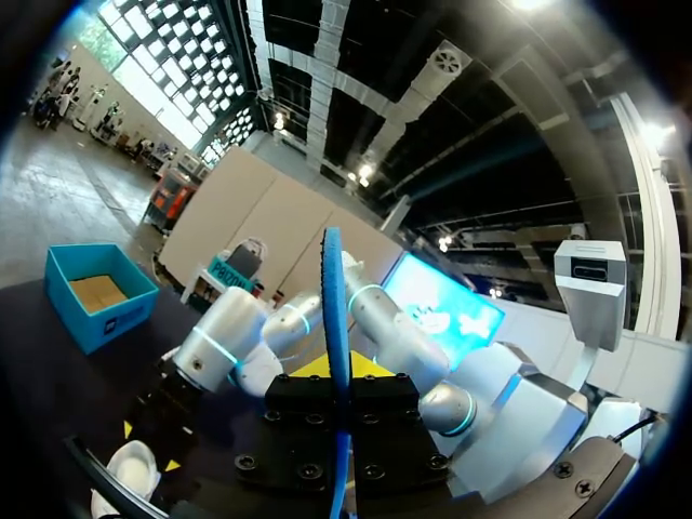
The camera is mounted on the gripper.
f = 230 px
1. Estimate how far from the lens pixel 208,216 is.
Around 219 cm.
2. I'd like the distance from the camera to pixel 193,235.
Depth: 216 cm.
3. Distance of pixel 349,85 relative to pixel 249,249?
My estimate is 411 cm.
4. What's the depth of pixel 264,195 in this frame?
Maybe 226 cm.
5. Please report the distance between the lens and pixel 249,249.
182 cm, roughly.
